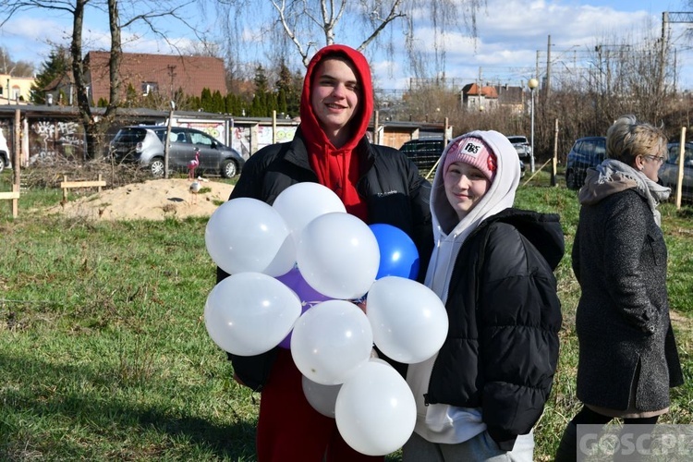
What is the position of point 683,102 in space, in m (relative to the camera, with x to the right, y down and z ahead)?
(13.96, -5.34, 29.52)

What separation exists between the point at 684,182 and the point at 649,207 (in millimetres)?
14790

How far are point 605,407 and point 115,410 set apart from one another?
267 cm

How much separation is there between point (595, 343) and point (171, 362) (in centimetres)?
301

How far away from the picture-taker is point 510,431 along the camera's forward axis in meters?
2.11

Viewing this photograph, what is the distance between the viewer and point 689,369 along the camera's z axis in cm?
508

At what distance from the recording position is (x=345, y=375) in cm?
221

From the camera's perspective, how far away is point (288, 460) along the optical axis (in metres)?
2.49

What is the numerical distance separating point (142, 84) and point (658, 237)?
45168 millimetres

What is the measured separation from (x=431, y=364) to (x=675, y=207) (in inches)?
585

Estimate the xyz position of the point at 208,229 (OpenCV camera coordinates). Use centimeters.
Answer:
(-46, 0, 237)

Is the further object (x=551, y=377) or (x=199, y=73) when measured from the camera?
(x=199, y=73)

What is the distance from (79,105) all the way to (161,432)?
18013 mm

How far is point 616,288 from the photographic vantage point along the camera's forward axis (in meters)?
3.03

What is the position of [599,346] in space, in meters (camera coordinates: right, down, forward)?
(1.12, 0.51, 3.16)

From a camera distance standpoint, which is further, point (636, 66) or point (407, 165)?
point (636, 66)

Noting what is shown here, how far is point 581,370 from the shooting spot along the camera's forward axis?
3.26 metres

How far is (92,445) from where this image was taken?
3721 mm

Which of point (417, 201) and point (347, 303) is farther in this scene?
point (417, 201)

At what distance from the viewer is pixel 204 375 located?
4832 mm

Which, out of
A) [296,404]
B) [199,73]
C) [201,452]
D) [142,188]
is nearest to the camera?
[296,404]

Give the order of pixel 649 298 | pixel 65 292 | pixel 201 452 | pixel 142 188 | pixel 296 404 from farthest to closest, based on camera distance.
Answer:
pixel 142 188 > pixel 65 292 > pixel 201 452 > pixel 649 298 > pixel 296 404

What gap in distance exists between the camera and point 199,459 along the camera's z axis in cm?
363
